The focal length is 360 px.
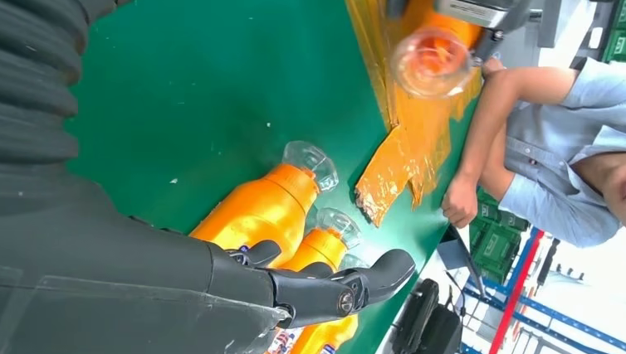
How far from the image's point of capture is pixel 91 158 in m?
0.233

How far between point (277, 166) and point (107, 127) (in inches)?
5.51

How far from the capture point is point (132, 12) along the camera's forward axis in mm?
224

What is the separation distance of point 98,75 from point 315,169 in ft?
0.595

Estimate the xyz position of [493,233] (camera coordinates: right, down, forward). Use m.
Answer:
(1.317, 0.411, 2.557)

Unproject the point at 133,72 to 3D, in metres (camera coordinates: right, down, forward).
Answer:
(-0.117, -0.069, 0.236)

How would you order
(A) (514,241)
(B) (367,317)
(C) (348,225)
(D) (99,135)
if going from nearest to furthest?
1. (D) (99,135)
2. (C) (348,225)
3. (B) (367,317)
4. (A) (514,241)

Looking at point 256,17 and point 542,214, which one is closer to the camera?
point 256,17

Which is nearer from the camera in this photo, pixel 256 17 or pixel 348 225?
pixel 256 17

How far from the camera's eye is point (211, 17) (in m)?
0.264

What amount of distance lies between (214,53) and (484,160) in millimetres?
663

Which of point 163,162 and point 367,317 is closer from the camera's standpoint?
point 163,162

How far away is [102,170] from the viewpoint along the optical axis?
240 millimetres

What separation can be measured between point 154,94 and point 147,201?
8.0 centimetres

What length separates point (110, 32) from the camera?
0.219m

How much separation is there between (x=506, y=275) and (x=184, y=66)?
105.48 inches

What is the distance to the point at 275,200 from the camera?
29.9 centimetres

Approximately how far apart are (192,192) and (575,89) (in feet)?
2.433

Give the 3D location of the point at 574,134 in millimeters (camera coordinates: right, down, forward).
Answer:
(543, -88, 721)

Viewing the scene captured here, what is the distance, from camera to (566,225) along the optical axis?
2.467ft

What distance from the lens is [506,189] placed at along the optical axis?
811 millimetres

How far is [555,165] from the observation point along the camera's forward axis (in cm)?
74.8

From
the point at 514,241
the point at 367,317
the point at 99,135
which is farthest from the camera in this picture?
the point at 514,241
